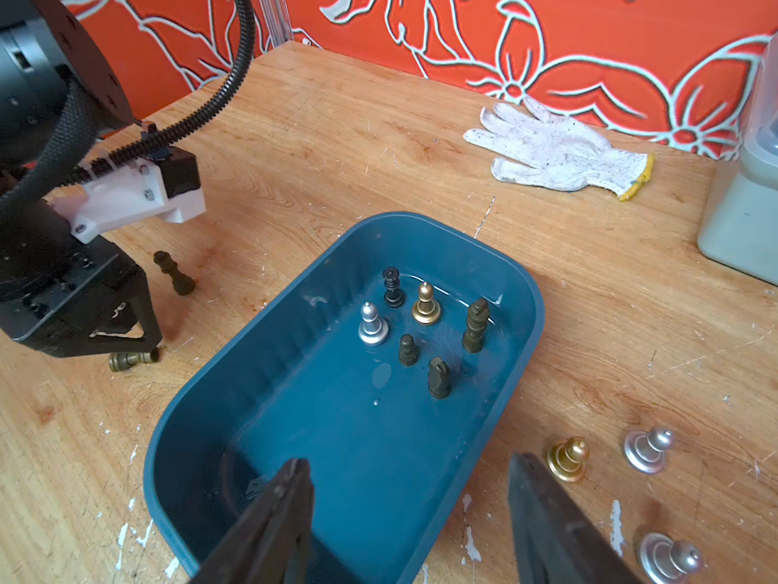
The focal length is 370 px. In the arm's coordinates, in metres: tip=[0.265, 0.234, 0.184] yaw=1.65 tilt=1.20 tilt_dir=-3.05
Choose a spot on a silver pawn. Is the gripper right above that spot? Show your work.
Silver pawn: pixel (644, 445)
Where the gripper would land: (421, 540)
Offset right in the picture ≈ 0.146 m
Offset up in the picture ≈ 0.055 m
Picture right, in the arm's axes = (cos(yaw), sin(yaw)) = (cos(1.65), sin(1.65)) = (-0.079, 0.997)
Picture up, in the arm's axes = (-sin(yaw), cos(yaw)) = (-0.997, -0.079)
Move = offset right × picture right + offset up × picture up = 0.146 × (-0.079, 0.997) + 0.055 × (-0.997, -0.079) = (-0.066, 0.141) m
New position = tip + move = (0.265, 0.234) + (-0.066, 0.141) = (0.199, 0.375) m
Length of the move = √((-0.066)² + 0.141²) = 0.156 m
Lined up (within 0.02 m)? 0.156 ≥ 0.02, so no
